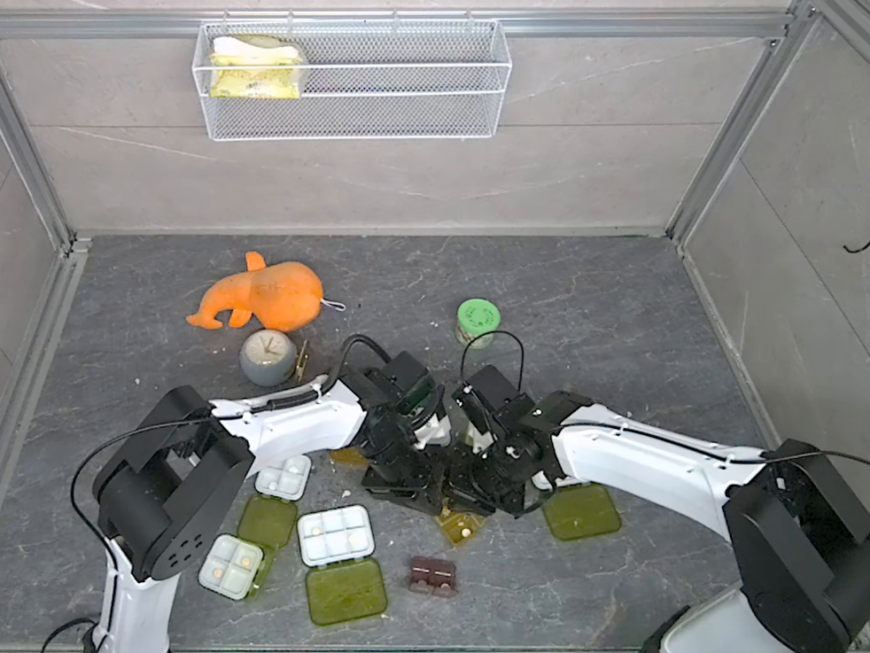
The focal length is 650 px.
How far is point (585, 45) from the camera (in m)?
0.981
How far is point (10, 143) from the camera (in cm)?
107.0
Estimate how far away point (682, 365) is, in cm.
105.0
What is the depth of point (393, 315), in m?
1.108
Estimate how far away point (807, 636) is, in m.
0.451
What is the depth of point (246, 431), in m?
0.534
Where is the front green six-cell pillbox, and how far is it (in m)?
(346, 582), 0.835 m
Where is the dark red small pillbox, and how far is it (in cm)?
(430, 574), 83.7 cm
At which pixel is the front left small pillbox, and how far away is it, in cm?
(229, 563), 83.3 cm
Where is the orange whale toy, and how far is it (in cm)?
(288, 295), 103.0 cm
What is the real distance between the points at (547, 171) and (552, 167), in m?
0.012
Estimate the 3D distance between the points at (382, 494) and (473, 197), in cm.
62.1
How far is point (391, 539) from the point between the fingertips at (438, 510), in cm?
7.8
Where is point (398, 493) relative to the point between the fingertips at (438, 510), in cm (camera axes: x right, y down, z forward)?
-5.8, -3.9, -5.3
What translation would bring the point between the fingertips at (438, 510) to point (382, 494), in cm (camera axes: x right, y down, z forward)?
-7.7, -3.4, -4.1
